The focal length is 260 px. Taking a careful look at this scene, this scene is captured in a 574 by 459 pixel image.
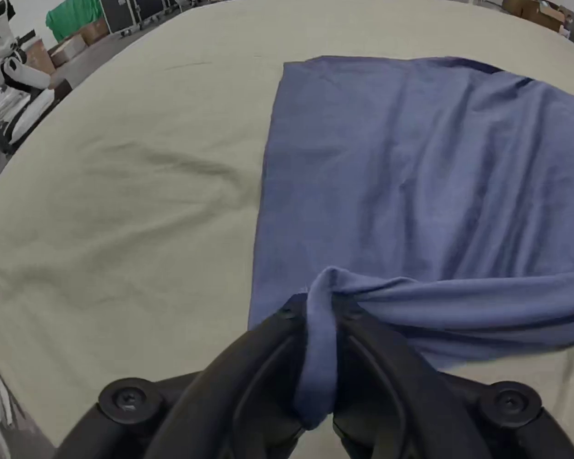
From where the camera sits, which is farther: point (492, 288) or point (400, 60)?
point (400, 60)

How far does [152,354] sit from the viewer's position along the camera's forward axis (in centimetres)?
17.0

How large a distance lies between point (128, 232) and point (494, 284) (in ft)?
0.963

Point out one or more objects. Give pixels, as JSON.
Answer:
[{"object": "bunched cloth", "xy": [321, 333]}]

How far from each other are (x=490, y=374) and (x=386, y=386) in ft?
0.339

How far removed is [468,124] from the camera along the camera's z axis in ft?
0.744

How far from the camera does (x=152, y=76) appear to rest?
1.467 feet

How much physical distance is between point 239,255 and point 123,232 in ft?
0.429

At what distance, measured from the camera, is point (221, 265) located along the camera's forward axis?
20.2 centimetres

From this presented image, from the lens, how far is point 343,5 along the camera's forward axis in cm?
59.5

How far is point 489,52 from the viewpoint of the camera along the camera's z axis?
13.50 inches

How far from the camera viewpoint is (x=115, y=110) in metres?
0.391

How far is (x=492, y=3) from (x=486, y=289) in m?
6.894

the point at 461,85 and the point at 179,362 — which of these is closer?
the point at 179,362

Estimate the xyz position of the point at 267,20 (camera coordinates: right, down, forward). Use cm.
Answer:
(-7.2, -56.7, 55.8)

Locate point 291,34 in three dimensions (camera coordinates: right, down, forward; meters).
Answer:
(-0.002, -0.419, 0.455)

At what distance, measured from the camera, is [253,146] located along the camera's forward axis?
10.36 inches
